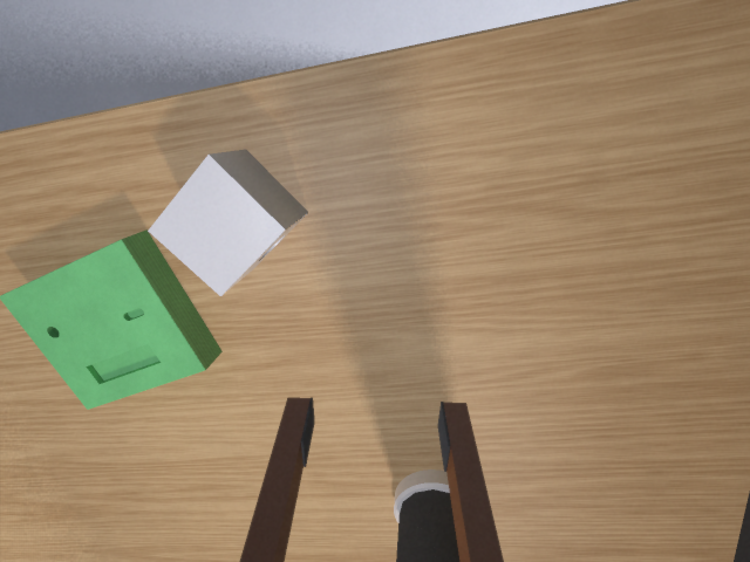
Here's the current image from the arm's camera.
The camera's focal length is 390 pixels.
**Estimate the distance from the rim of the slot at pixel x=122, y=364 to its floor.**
0.6 centimetres

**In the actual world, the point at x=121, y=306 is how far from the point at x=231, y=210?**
16.4 centimetres

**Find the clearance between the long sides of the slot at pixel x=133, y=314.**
0.8 centimetres

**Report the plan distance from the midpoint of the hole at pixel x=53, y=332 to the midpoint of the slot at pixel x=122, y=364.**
7.1 centimetres

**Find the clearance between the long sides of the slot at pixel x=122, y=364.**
2.2 centimetres

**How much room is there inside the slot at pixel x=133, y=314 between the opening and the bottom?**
0.6 centimetres

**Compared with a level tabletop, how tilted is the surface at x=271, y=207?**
89 degrees

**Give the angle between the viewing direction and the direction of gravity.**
23 degrees

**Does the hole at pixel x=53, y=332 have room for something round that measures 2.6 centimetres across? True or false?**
False

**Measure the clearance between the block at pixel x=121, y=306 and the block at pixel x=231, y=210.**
5.0 centimetres

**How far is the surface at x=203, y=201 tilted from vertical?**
90 degrees

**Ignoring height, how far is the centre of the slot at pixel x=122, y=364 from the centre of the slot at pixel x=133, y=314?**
6.1 centimetres

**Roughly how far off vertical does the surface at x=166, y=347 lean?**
90 degrees

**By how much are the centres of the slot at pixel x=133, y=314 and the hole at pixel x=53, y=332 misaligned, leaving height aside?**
9.2 centimetres

